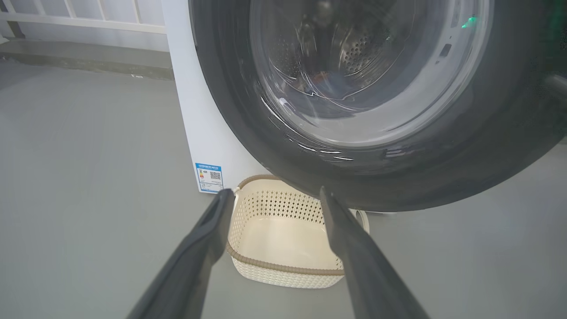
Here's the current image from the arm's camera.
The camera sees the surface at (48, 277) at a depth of 0.42 meters.
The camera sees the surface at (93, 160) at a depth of 0.66 meters.
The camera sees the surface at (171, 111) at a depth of 0.90 meters.
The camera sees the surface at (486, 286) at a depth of 0.51 meters.
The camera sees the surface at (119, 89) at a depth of 0.98 meters.
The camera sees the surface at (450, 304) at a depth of 0.47 meters.
